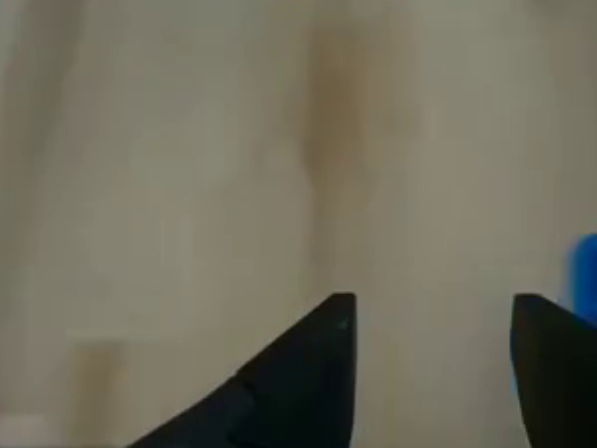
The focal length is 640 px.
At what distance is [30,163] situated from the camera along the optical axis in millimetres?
288

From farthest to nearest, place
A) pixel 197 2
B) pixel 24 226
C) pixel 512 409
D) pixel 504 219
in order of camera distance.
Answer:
pixel 197 2
pixel 24 226
pixel 504 219
pixel 512 409

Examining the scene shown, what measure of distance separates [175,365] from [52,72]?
0.489 ft

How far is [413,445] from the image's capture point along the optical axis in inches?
8.46

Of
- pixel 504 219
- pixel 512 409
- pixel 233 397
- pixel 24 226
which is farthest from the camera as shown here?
pixel 24 226

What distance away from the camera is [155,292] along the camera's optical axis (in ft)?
0.836

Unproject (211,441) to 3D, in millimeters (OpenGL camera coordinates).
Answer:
(-8, -20, -61)

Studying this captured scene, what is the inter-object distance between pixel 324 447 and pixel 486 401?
15.6cm

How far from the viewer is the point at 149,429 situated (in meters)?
0.237

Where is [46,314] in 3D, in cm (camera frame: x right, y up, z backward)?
(-9.5, -3.5, -26.1)

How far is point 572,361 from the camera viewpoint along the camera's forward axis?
3.03 inches

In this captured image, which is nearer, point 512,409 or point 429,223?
point 512,409

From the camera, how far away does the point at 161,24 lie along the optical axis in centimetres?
30.1

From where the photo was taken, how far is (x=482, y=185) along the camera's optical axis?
0.242 meters

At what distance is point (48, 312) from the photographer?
0.857 ft

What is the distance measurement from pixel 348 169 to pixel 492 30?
0.088 metres

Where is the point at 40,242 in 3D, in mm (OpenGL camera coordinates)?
(-102, -7, -273)

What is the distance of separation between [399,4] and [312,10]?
0.128 ft

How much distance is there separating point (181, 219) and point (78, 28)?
113mm

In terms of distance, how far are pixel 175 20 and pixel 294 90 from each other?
0.228 feet

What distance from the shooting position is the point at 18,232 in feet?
0.908

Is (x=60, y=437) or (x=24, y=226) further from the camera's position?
(x=24, y=226)

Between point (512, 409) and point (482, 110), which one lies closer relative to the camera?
point (512, 409)
